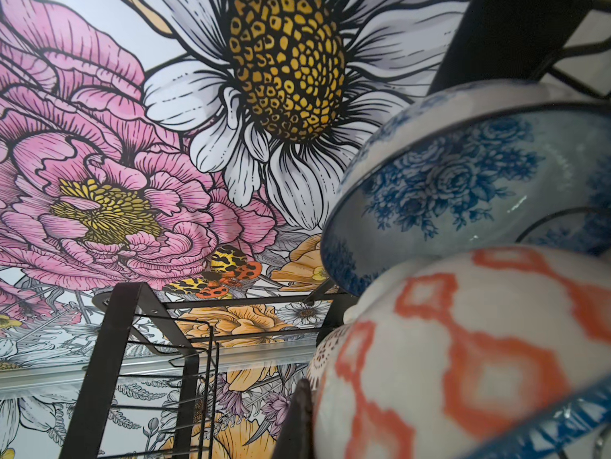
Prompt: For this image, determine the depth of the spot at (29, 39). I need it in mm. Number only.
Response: 170

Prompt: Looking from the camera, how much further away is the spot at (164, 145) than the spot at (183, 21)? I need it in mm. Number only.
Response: 62

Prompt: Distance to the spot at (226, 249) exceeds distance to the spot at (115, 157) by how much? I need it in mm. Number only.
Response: 116

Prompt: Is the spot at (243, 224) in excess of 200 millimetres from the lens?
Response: Yes

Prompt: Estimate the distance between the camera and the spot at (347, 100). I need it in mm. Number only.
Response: 211

